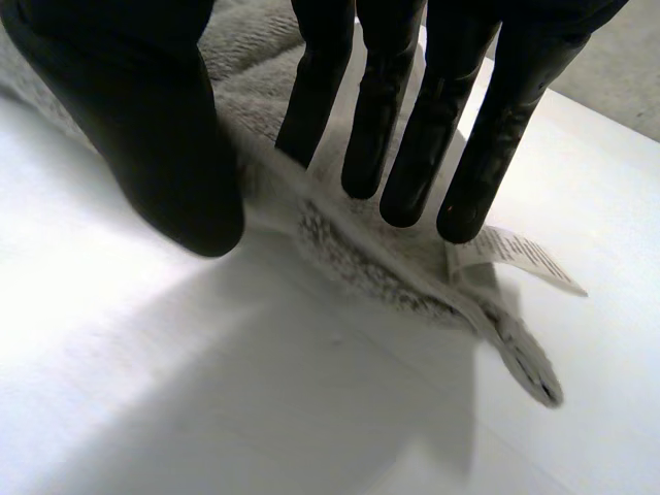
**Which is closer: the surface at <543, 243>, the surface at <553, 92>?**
the surface at <543, 243>

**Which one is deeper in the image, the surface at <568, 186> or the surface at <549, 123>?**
the surface at <549, 123>

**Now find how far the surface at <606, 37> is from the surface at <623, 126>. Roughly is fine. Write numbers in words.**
eleven centimetres

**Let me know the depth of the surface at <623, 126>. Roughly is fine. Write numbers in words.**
fifty-one centimetres

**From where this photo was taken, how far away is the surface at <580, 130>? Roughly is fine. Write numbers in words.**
forty-seven centimetres

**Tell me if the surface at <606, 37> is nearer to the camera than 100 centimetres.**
yep

